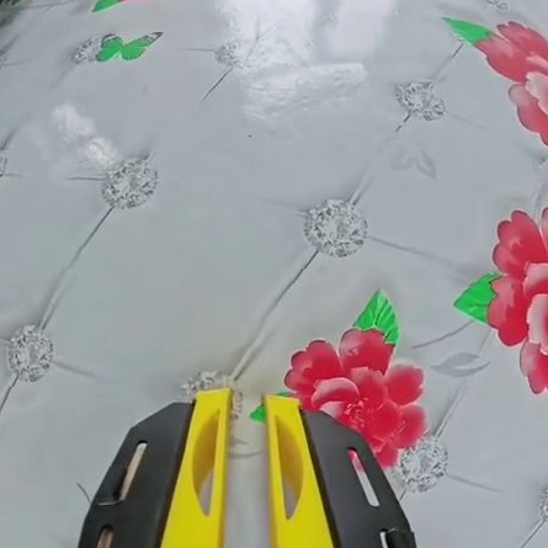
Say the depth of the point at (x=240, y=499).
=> The camera is 0.181 m from the point at (x=240, y=499).
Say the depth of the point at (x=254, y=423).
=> The camera is 0.196 m from the point at (x=254, y=423).
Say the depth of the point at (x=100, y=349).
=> The camera is 0.206 m from the point at (x=100, y=349).
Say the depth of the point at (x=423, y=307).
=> The camera is 0.219 m from the point at (x=423, y=307).
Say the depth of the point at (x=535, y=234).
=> The camera is 0.238 m from the point at (x=535, y=234).
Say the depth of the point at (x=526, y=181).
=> The camera is 0.250 m from the point at (x=526, y=181).
